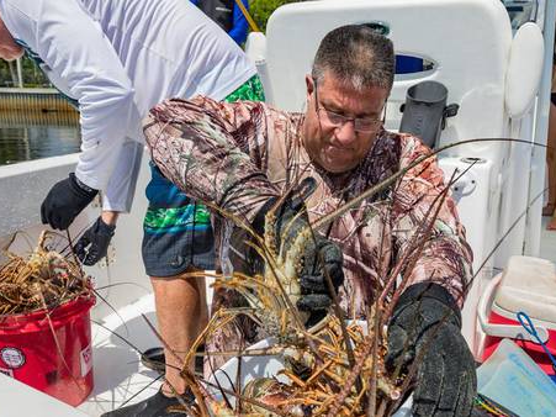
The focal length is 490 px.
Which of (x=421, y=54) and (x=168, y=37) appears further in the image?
(x=421, y=54)

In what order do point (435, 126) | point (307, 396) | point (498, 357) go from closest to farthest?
point (307, 396)
point (498, 357)
point (435, 126)

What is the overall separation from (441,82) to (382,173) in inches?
50.8

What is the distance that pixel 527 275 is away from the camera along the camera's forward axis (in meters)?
2.21

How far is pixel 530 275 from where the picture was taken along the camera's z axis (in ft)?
7.23

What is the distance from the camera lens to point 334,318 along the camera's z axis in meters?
1.13

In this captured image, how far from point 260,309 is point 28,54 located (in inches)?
62.6

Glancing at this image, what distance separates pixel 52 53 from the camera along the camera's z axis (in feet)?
5.91

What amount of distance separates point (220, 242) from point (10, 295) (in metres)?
0.99

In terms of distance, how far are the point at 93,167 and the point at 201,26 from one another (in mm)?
732

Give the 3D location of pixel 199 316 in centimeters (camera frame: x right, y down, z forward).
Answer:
(-36, 50, 228)

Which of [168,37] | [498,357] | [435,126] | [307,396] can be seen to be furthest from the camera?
[435,126]

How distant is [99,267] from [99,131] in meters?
1.32

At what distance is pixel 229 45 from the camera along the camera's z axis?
210cm

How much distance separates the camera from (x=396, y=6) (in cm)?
268

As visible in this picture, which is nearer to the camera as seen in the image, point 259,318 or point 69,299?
point 259,318

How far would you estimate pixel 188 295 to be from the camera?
2.18 meters

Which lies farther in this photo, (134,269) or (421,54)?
(134,269)

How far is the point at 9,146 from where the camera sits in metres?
27.0

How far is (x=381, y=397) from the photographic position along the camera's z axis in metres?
0.94

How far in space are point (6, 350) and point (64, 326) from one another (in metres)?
0.23

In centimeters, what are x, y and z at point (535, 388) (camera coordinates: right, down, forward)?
(80, 56, 149)

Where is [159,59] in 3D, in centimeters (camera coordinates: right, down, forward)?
(-48, -60, 201)
